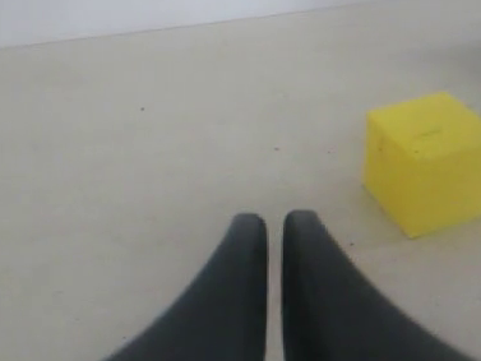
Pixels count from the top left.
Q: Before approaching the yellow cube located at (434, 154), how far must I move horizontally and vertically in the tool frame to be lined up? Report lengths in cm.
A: right 10cm, then down 8cm
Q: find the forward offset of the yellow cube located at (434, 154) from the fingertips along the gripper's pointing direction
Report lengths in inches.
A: around 9in
